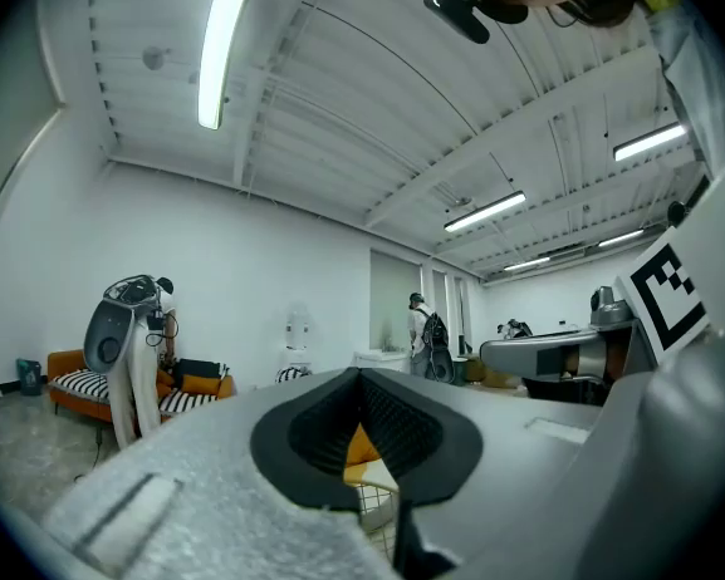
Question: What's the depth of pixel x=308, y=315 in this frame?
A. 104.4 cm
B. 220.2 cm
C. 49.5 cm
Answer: B.

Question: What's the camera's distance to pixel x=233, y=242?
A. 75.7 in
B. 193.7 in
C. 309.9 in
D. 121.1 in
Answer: A.

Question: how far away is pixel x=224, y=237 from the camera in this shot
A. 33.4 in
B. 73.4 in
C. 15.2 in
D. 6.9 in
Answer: B.

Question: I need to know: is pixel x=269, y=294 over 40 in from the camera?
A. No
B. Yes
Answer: B.

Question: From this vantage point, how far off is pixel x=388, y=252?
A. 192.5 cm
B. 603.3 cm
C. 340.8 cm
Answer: C.

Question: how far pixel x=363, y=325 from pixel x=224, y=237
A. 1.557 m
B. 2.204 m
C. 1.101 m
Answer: B.

